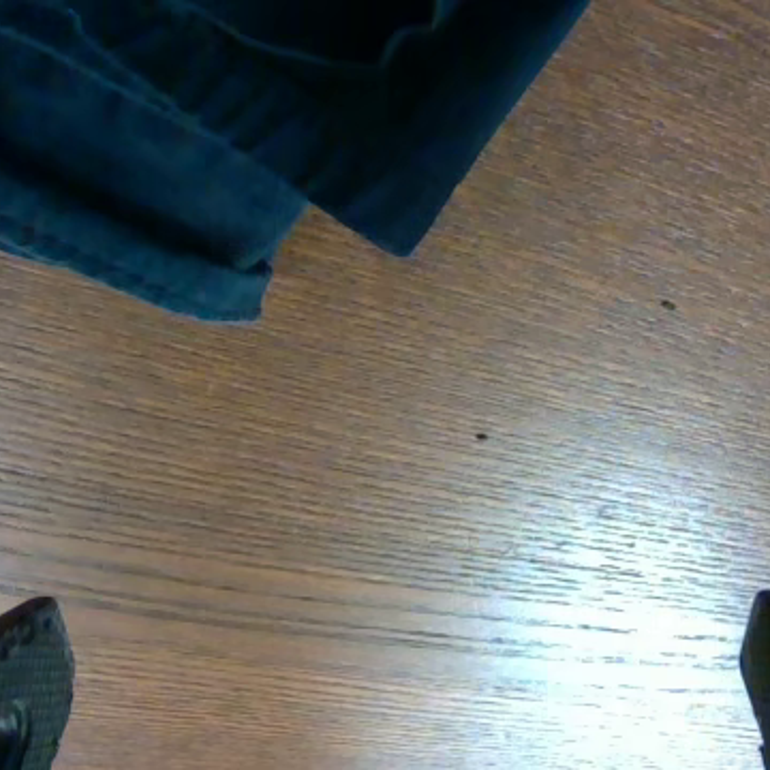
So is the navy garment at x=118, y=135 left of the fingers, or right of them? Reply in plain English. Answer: Relative to the end effector, the navy garment at x=118, y=135 falls on the left.
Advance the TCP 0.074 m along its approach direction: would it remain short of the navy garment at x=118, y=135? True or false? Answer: False.
